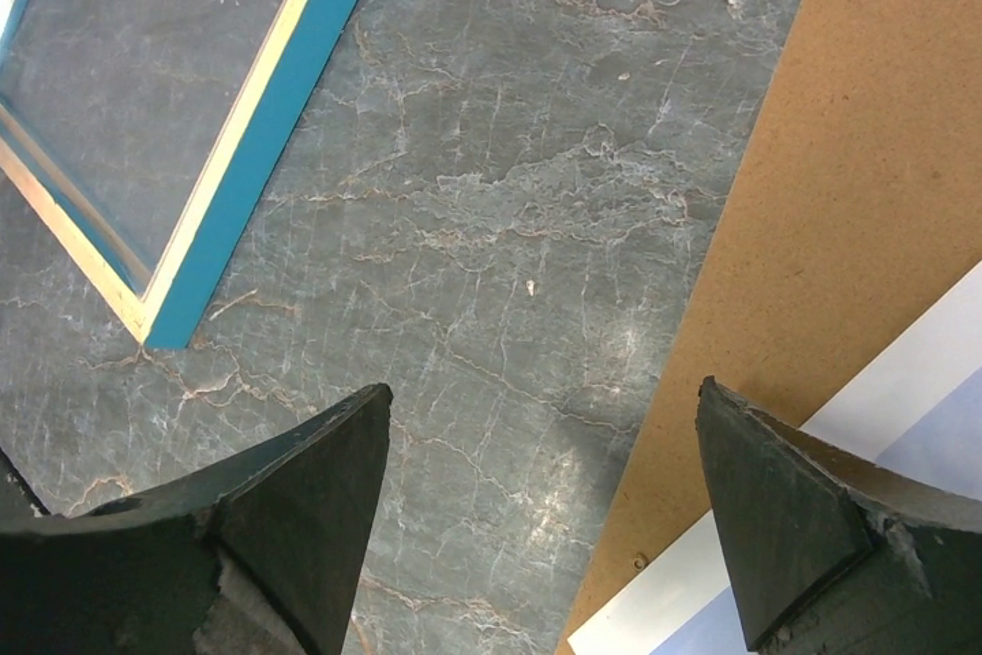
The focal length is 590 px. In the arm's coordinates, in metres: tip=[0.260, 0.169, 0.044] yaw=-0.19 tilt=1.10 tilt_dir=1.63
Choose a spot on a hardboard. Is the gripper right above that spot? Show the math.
Hardboard: at (947, 103)
Where the gripper would land: (596, 400)
Offset right in the image ≈ 0.096 m
Offset up in the image ≈ 0.070 m
Image right, in the arm's axes = (cos(yaw), sin(yaw)) = (cos(-0.19), sin(-0.19)) = (0.982, -0.189)
Image up, in the arm's axes = (-sin(yaw), cos(yaw)) = (0.189, 0.982)
Move = offset right * image right + offset up * image up = 0.096 * (0.982, -0.189) + 0.070 * (0.189, 0.982) = (0.108, 0.051) m
Target = tip + move = (0.260, 0.169) + (0.108, 0.051) = (0.368, 0.220) m
Length of the move = sqrt(0.108^2 + 0.051^2) = 0.119 m
Lined up (within 0.02 m)? 0.119 >= 0.02, so no
